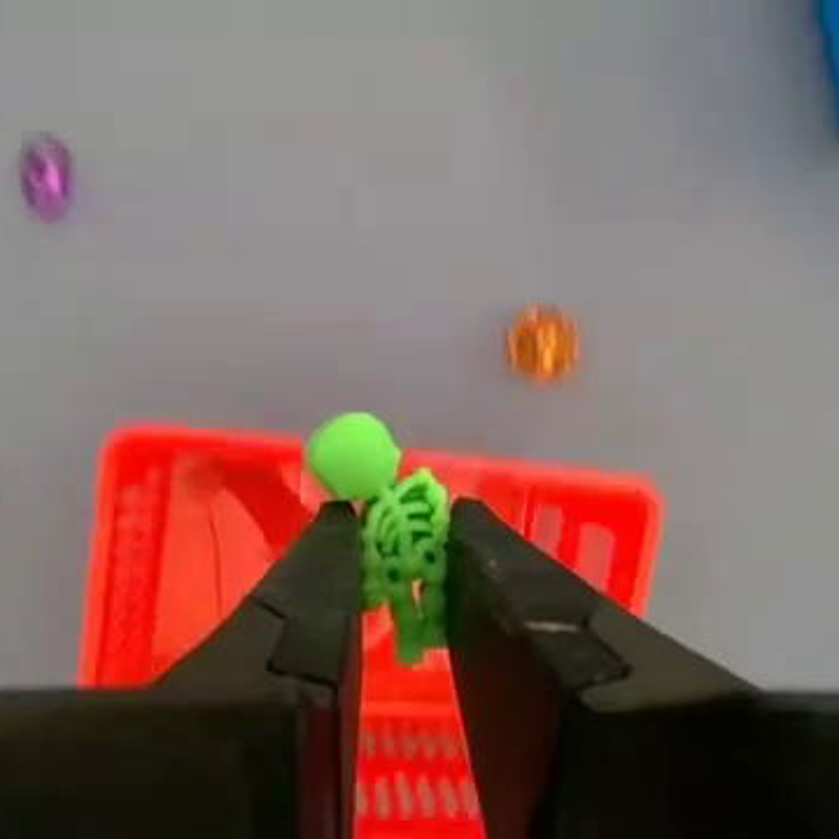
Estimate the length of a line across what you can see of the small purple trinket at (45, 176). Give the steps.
Physical size ≈ 2.6 cm
Edge pixels: (45, 134), (45, 220)
Apparent size = 220 - 134 = 86 px
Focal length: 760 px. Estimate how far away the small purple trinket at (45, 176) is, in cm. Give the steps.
Depth = focal length * physical size / apparent size = 760 * 2.6 / 86 = 23.0 cm
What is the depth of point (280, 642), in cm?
6.5
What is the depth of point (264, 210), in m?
0.243
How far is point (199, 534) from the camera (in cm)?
24.6
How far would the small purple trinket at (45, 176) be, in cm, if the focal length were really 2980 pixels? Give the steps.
Depth = focal length * physical size / apparent size = 2980 * 2.6 / 86 = 90.1 cm
